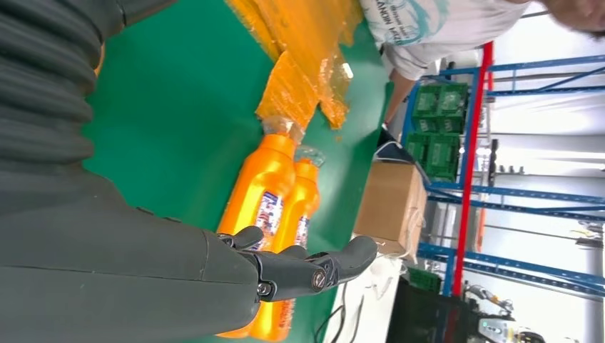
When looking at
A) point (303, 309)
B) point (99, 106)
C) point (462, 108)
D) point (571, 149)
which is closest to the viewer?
point (99, 106)

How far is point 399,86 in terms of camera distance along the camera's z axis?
3.072 feet

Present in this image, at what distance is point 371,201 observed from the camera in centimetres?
81.4

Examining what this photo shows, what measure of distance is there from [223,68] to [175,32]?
0.075 metres

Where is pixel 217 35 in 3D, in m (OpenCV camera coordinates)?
(-0.106, -0.177, 0.388)

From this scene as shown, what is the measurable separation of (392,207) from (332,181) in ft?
0.714

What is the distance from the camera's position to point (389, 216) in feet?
2.568

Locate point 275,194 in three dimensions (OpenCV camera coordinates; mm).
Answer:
(-35, 26, 417)

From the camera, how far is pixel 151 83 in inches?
12.74

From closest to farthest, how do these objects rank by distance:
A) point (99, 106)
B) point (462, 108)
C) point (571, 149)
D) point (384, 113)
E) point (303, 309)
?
point (99, 106)
point (303, 309)
point (384, 113)
point (462, 108)
point (571, 149)

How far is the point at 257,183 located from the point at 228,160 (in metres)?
0.053

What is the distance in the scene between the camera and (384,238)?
76.8 centimetres

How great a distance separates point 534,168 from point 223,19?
604.7cm

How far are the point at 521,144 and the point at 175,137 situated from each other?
6.075 m

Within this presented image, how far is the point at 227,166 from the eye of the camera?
41.9 centimetres

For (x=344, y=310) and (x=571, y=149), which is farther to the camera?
(x=571, y=149)

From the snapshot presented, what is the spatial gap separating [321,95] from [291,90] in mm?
96

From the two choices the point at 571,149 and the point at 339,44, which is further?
the point at 571,149

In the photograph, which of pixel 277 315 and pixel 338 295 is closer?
pixel 277 315

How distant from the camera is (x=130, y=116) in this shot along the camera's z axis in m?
0.309

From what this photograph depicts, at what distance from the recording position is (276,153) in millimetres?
426

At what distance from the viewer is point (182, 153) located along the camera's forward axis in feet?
1.183

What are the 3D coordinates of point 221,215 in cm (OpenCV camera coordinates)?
(-10.8, 5.5, 41.7)
